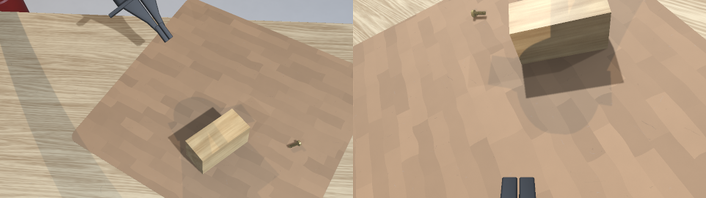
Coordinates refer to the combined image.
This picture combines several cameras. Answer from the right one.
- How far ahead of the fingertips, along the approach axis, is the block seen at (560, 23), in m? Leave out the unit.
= 0.143
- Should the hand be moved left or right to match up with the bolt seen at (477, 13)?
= left
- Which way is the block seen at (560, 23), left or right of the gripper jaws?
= right
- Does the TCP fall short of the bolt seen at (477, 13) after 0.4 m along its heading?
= no
